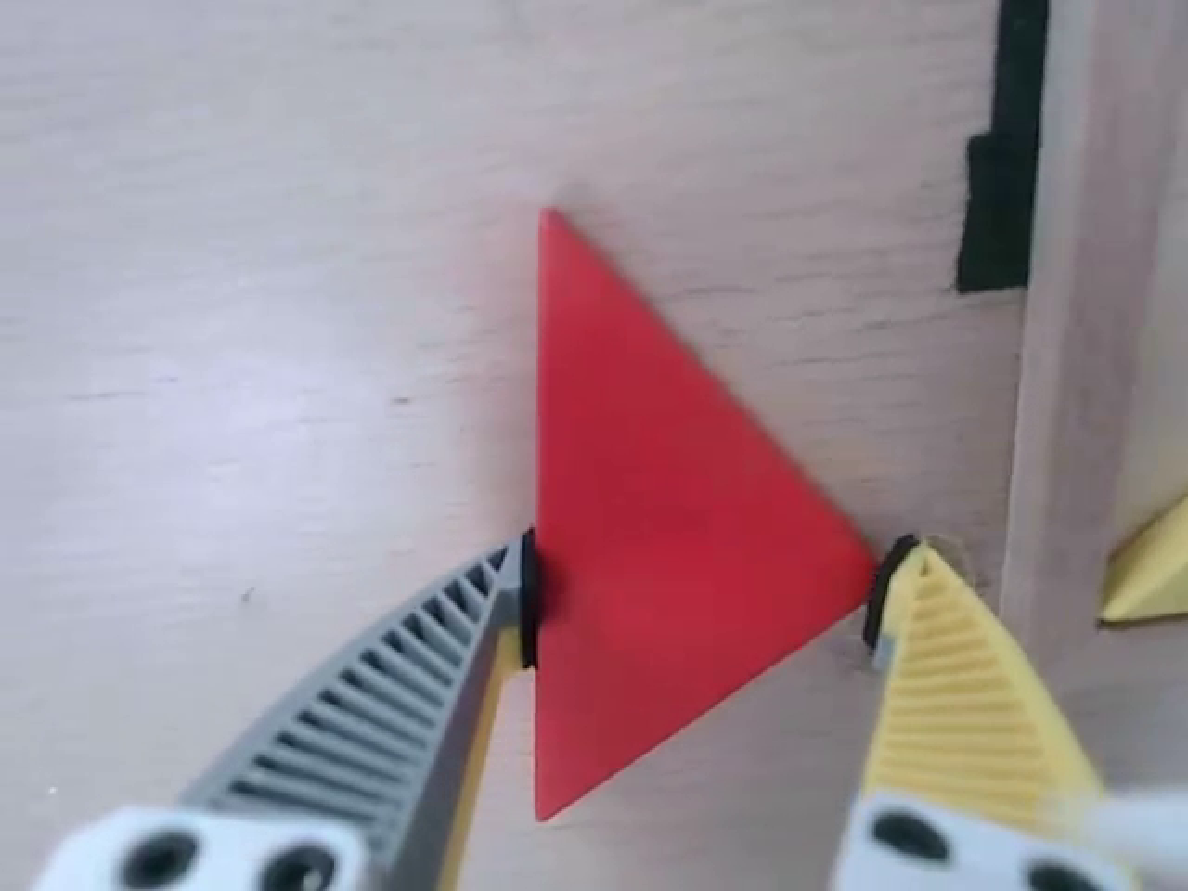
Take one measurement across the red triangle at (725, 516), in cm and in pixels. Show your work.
Physical size ≈ 4.4 cm
Endpoints: (535, 515), (847, 518)
Size in pixels = √((847 - 535)² + (518 - 515)²) = 312 px
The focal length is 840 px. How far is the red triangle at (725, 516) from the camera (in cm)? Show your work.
Distance from the camera = focal length × physical size / size in pixels = 840 × 4.4 / 312 = 11.8 cm
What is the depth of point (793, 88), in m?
0.096
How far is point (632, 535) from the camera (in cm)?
11.9
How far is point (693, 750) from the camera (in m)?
0.138
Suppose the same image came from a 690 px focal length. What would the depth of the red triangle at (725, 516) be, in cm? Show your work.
Distance from the camera = focal length × physical size / size in pixels = 690 × 4.4 / 312 = 9.7 cm
